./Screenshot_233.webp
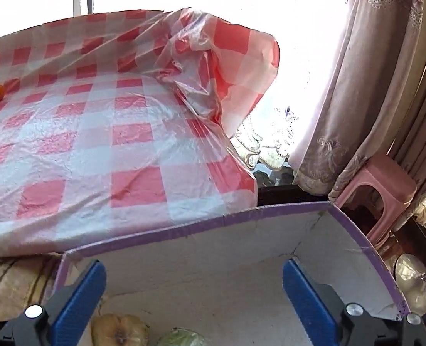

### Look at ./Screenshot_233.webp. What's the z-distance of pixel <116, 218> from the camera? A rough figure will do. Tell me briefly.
Depth: 8 in.

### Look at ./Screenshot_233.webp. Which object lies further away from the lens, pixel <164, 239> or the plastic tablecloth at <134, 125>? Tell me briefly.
The plastic tablecloth at <134, 125>, it's more distant.

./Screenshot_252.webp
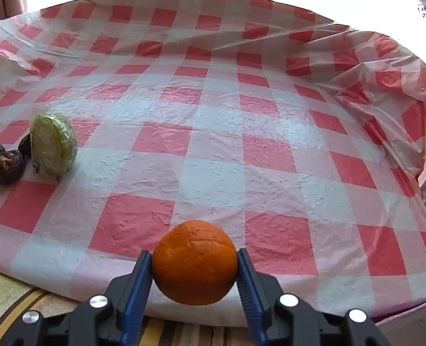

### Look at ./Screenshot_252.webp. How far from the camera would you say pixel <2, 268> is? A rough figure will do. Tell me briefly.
Depth: 5 in.

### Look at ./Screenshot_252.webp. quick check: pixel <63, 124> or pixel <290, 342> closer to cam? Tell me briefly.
Pixel <290, 342> sits closer.

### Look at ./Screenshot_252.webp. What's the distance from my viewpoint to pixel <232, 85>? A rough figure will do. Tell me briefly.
It's 15 in away.

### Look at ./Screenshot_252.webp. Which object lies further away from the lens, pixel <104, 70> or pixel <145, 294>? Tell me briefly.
It's pixel <104, 70>.

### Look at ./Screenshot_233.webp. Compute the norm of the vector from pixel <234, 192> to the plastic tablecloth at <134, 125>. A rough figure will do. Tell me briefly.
It comes to 7 in.

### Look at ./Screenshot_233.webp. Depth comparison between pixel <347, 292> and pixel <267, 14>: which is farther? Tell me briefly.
Pixel <267, 14>, I'd say.

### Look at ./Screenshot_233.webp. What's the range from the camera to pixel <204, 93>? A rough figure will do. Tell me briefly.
It's 14 in away.

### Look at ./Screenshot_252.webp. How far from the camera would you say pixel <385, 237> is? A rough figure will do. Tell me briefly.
Depth: 7 in.

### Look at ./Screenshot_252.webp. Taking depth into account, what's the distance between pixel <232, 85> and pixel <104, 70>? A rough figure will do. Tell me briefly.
Straight line: 10 in.

